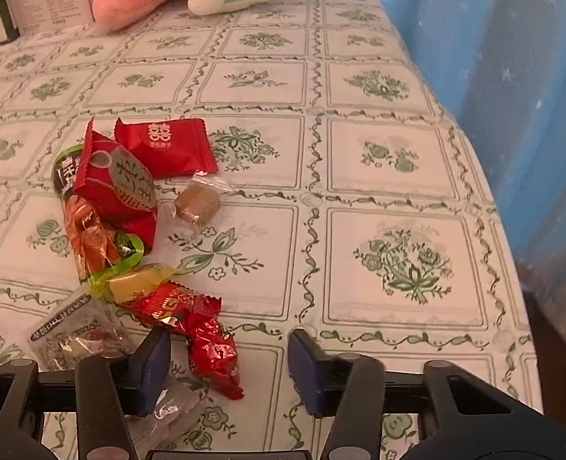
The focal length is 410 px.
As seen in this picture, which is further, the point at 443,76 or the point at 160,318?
the point at 443,76

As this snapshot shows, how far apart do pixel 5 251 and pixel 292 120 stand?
0.707 feet

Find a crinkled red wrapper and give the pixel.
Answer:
[208, 338]

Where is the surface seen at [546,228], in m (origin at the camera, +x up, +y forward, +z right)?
(0.007, 0.880, 0.665)

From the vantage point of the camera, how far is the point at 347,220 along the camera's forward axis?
230mm

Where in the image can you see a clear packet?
(75, 332)

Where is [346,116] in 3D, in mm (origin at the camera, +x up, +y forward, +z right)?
(84, 295, 49)

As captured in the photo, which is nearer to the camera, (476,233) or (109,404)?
(109,404)

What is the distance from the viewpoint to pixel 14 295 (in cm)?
19.4

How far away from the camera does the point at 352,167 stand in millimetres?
260

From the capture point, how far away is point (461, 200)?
0.24 meters

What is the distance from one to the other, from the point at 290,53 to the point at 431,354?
29.5 centimetres

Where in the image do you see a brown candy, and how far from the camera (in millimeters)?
(197, 206), 226 millimeters

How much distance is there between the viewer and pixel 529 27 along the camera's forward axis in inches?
21.11

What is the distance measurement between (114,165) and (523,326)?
22.2cm

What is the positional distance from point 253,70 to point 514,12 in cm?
51.4

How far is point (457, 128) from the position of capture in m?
0.29

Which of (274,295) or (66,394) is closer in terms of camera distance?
(66,394)

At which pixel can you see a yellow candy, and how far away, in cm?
[136, 283], 17.9 cm

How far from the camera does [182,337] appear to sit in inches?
6.84

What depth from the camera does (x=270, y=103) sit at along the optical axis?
30.4 centimetres
